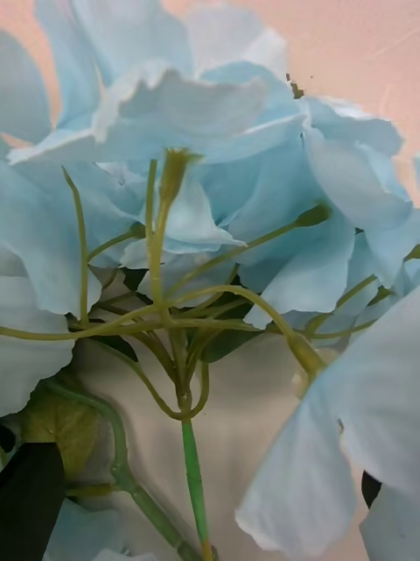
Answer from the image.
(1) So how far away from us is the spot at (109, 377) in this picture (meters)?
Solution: 0.15m
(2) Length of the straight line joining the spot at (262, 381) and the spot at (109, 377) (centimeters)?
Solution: 6cm
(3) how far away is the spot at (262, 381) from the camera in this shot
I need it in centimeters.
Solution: 14cm
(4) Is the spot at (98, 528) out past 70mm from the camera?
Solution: yes
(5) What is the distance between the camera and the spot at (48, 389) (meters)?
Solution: 0.14m
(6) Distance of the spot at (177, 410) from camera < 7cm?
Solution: no
